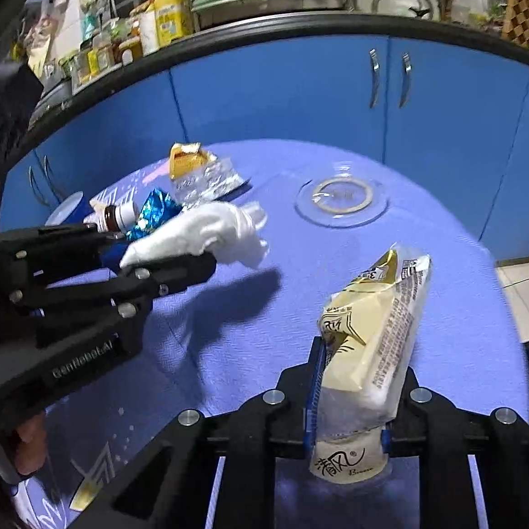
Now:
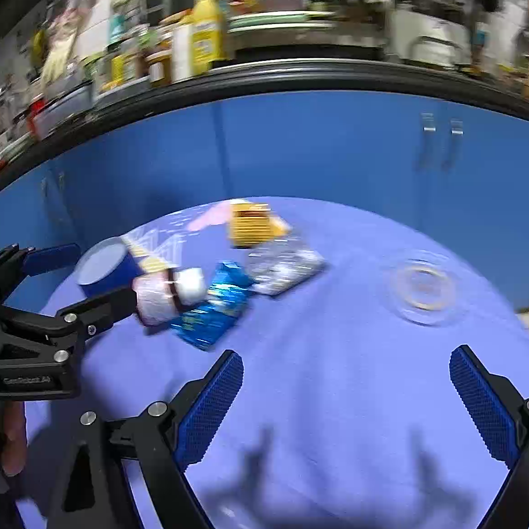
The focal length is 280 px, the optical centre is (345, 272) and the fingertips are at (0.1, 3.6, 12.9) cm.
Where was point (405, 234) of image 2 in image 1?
[336, 154]
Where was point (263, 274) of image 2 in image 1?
[192, 201]
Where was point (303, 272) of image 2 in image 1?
[223, 192]
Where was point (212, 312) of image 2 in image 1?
[136, 231]
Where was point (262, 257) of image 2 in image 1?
[190, 186]
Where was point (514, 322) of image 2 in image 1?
[451, 225]
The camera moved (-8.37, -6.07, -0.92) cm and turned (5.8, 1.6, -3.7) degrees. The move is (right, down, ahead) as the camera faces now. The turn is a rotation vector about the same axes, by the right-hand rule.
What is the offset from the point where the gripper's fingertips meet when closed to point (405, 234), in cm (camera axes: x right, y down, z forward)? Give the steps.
Match in image 1: (336, 154)
Lens distortion: small
With the camera's turn undone = (336, 154) rotated by (-5.8, -1.6, 3.7) degrees = (335, 185)
Shift in x = 335 − 405 = -70 px
Pixels from centre = 335 − 345 = -10 px
Depth = (focal length × move right − pixels from centre × move ahead) ÷ shift = (280 × (-8.37) − (-10) × (-0.92)) ÷ (-70) = (-2343.6 − 9.2) ÷ (-70) = -2352.8 ÷ (-70) = 33.6 cm
Right of the camera ≈ 7.3 cm
Down from the camera ≈ -4.7 cm
From the fingertips = (right, down, depth) − fingertips = (7.3, -4.7, 33.6) − (0.1, 3.6, 12.9) = (7.2, -8.3, 20.7) cm
Would the fingertips close on that exact spot? no
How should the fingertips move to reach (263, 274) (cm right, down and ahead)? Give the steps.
Match in image 1: (192, 201)
Lens distortion: too large to triangulate
Depth ≈ 26.0 cm
Right of the camera ≈ -7.9 cm
Down from the camera ≈ 0.1 cm
From the fingertips = (right, down, depth) − fingertips = (-7.9, 0.1, 26.0) − (0.1, 3.6, 12.9) = (-8.0, -3.5, 13.1) cm
Would the fingertips close on that exact spot? no
